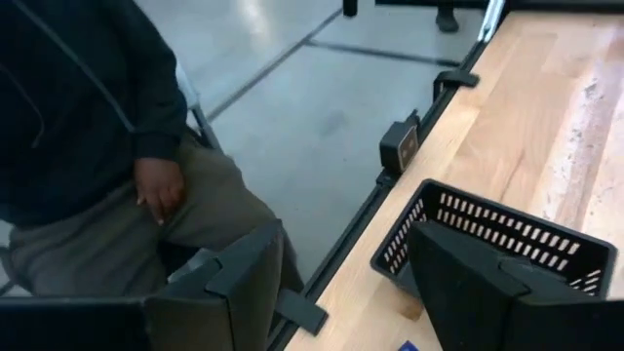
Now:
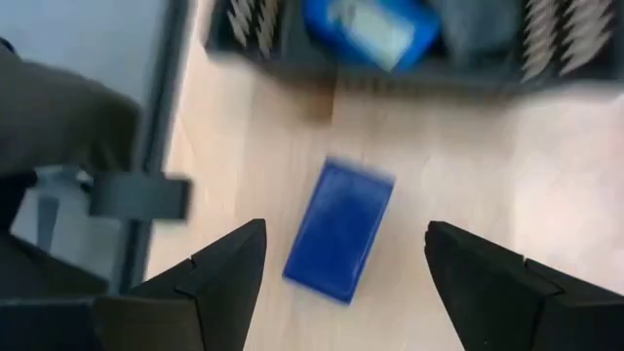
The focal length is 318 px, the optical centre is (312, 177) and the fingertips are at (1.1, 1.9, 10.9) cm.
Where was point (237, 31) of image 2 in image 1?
[386, 258]
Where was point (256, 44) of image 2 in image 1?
[392, 265]
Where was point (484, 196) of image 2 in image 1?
out of view
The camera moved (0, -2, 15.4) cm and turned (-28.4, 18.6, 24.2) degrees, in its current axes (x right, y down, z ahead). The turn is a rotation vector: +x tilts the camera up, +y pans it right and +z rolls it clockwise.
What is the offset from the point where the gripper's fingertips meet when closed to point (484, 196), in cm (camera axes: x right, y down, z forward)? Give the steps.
Match in image 1: out of view, so can't triangulate
Depth ≈ 15.3 cm
Right of the camera = (x − centre x) × depth / focal length = (484 − 312) × 15.3 / 318 = 8.3 cm
Down from the camera = (y − centre y) × depth / focal length = (196 − 177) × 15.3 / 318 = 0.9 cm
From the fingertips = (right, down, depth) − fingertips = (8.3, 0.9, 15.3) − (1.1, 1.9, 10.9) = (7.2, -1.0, 4.4) cm
If I closed now, would that point be between the fingertips? no
